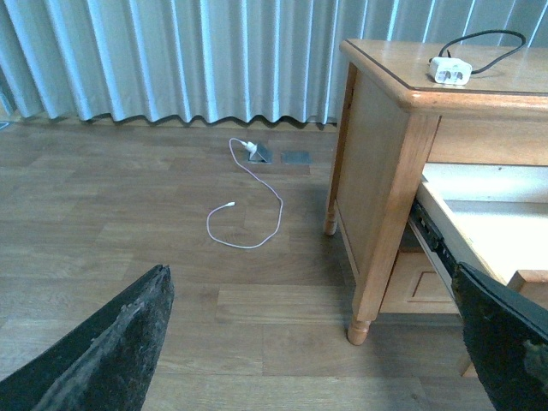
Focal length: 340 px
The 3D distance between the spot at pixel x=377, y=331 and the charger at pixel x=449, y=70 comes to fifty-three centimetres.
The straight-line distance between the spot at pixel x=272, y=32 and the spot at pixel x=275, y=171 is sixty-five centimetres.
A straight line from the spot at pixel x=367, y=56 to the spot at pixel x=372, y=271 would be thirty-five centimetres long.
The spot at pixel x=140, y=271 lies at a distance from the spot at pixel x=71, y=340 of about eighty-six centimetres.
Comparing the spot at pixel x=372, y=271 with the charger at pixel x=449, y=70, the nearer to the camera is the charger at pixel x=449, y=70.
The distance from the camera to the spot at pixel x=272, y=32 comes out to one hundred forty-nine centimetres.
